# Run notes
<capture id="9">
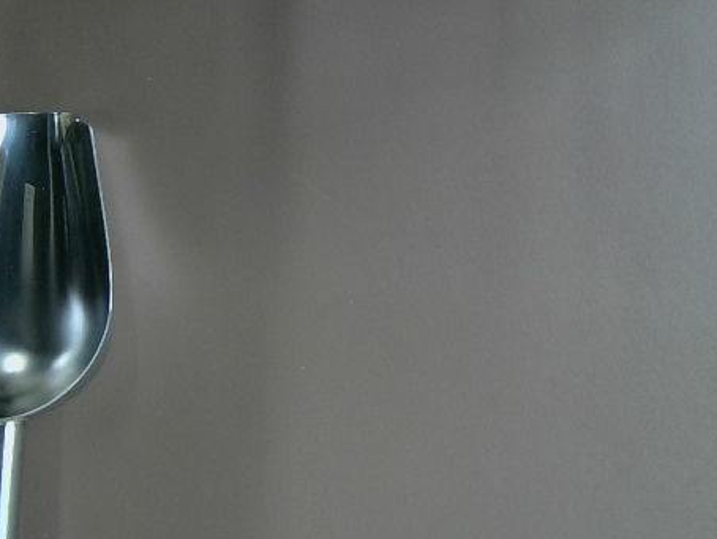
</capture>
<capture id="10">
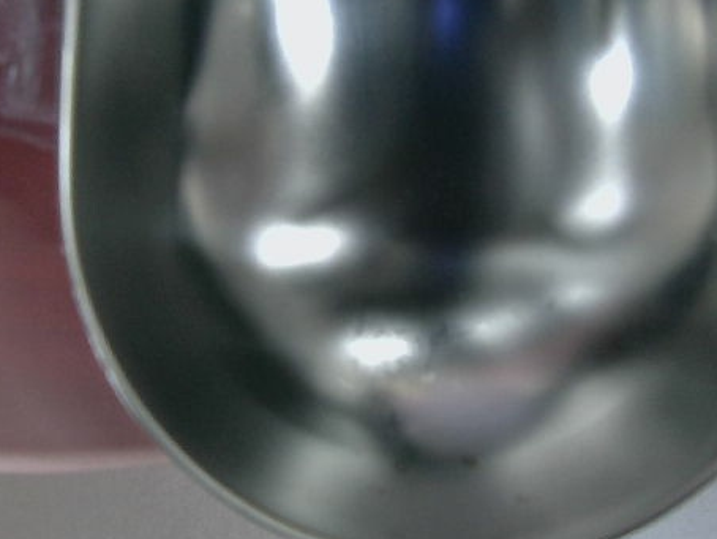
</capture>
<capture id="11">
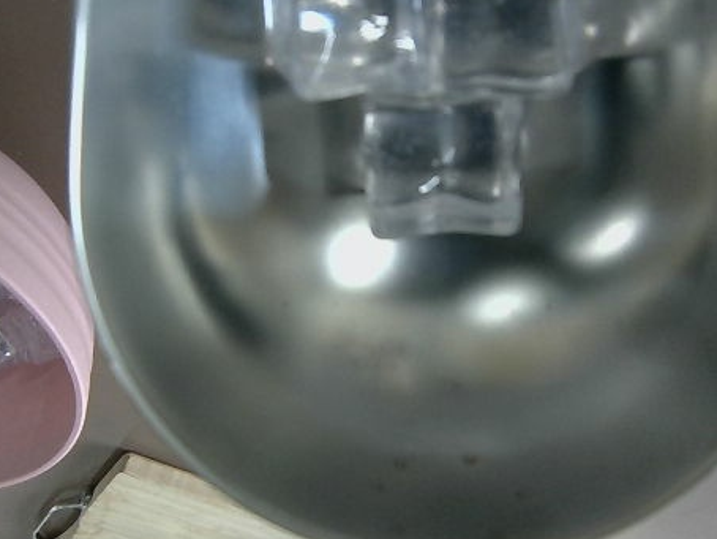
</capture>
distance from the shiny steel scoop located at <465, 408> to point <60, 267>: 0.25 m.
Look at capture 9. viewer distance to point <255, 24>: 0.36 m.
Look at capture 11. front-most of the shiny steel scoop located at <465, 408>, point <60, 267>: The shiny steel scoop located at <465, 408>.
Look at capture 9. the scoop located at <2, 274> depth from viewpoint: 0.33 m.
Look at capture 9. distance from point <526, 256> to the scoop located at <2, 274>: 0.24 m.
